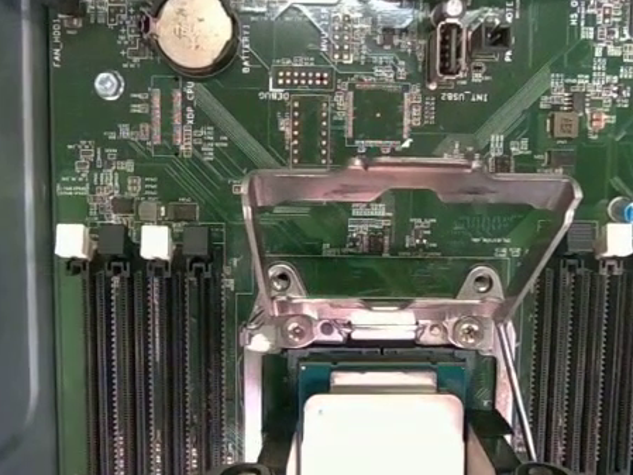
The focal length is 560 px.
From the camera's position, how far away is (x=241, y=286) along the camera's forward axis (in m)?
0.158

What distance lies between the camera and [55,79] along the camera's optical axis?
15.3 centimetres

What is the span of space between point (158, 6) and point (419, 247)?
95 mm

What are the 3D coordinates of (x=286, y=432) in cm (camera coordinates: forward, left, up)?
(13.7, 0.7, -4.7)

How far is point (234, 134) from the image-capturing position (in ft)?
0.505

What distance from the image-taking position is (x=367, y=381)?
0.489ft

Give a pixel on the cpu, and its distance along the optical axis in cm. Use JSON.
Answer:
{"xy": [379, 441], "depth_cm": 14.5}

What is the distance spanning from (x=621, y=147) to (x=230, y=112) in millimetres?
110

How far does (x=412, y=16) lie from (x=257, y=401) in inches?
4.55

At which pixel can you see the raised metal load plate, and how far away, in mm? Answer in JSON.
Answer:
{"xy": [412, 210], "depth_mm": 155}

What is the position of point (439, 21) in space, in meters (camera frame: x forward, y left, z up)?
(0.142, -0.032, 0.057)

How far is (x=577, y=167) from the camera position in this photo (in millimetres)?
152

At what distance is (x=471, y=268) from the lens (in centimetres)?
15.6

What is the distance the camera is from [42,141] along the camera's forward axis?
0.505ft

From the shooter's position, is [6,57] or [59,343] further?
[59,343]

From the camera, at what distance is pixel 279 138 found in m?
0.154

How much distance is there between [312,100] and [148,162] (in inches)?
1.89
